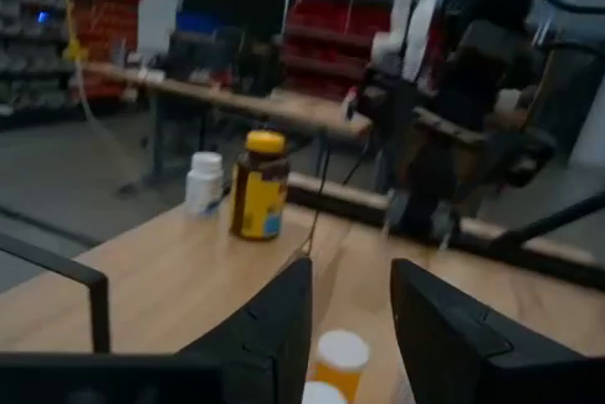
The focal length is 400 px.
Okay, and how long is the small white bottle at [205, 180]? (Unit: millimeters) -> ~89 millimeters.
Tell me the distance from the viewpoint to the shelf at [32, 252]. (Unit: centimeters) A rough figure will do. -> ~20 centimeters.
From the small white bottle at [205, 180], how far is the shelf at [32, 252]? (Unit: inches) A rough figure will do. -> ~15 inches.
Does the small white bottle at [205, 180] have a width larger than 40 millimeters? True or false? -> True.
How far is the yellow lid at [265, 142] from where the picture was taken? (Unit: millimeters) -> ~509 millimeters.
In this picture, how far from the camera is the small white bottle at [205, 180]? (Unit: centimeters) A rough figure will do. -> ~57 centimeters.
